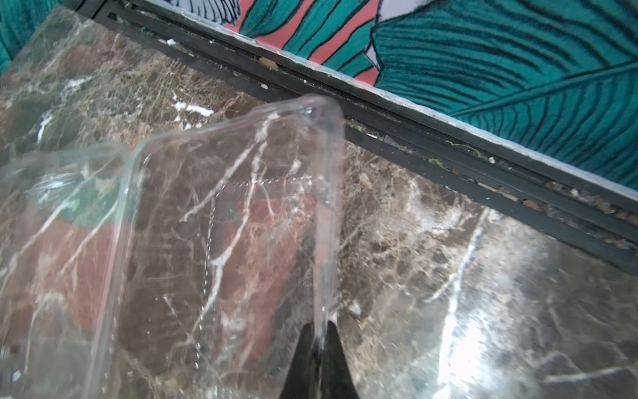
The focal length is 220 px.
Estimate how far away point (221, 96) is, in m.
0.21
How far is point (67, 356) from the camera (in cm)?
17.2
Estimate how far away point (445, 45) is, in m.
0.17
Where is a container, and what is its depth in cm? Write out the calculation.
Location: (233, 187)
Edge pixels: (132, 242), (336, 254)
Apparent size = √((336 − 132)² + (254 − 242)²) = 204 px
Real size ≈ 16.9 cm
Depth = focal length × real size ÷ apparent size = 220 × 16.9 ÷ 204 = 18.2 cm
